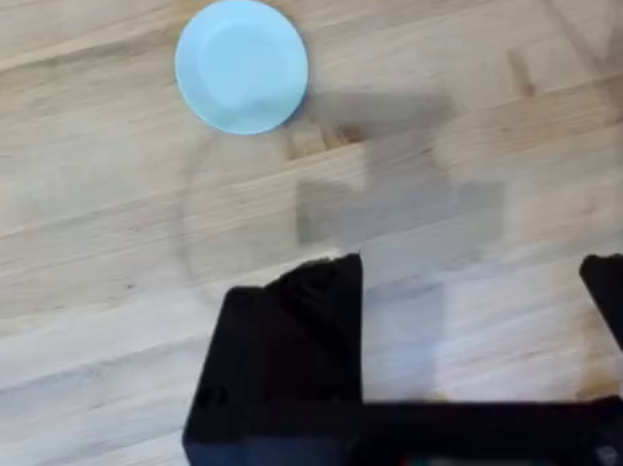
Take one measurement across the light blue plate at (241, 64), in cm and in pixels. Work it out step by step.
Physical span ≈ 11.6 cm
Edge pixels: (174, 66), (308, 66)
Apparent span = 308 − 174 = 134 px
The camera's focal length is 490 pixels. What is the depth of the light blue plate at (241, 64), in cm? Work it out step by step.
Depth = focal length × physical span ÷ apparent span = 490 × 11.6 ÷ 134 = 42.4 cm
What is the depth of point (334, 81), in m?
0.443
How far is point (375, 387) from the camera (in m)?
0.491
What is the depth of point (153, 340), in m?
0.469
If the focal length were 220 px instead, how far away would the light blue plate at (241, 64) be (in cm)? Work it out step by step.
Depth = focal length × physical span ÷ apparent span = 220 × 11.6 ÷ 134 = 19.0 cm
